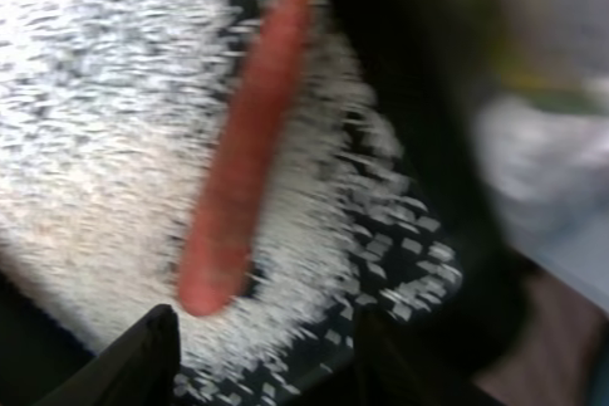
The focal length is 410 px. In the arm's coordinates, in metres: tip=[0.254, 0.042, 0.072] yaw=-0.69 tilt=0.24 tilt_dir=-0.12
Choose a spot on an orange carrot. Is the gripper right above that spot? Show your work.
Orange carrot: at (216, 257)
Going straight down, the gripper lands at: (228, 225)
Offset right in the image ~ -0.005 m
Offset up in the image ~ -0.012 m
Image right, in the arm's axes = (cos(yaw), sin(yaw)) = (cos(-0.69), sin(-0.69)) = (0.771, -0.637)
Image up, in the arm's axes = (-sin(yaw), cos(yaw)) = (0.637, 0.771)
Move = offset right * image right + offset up * image up = -0.005 * (0.771, -0.637) + (-0.012) * (0.637, 0.771) = (-0.011, -0.006) m
Goal = tip + move = (0.254, 0.042) + (-0.011, -0.006) = (0.243, 0.036) m
Length of the move = sqrt((-0.011)**2 + (-0.006)**2) = 0.013 m
Lined up (within 0.02 m)? 0.013 < 0.02, so yes
